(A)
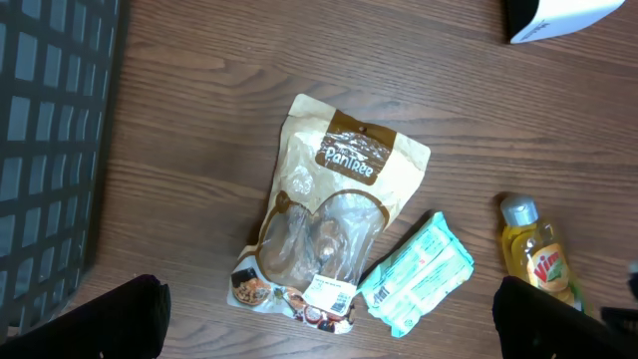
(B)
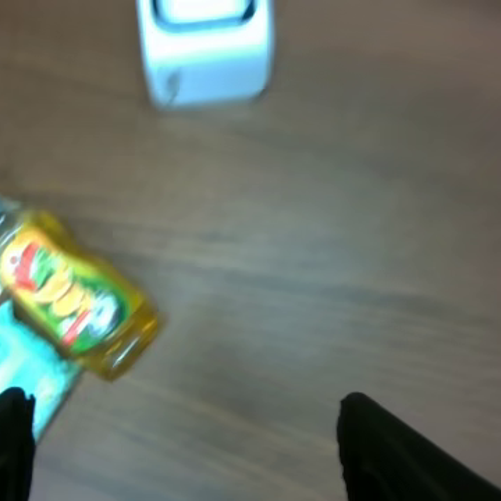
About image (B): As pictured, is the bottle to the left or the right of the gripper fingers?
left
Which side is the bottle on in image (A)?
right
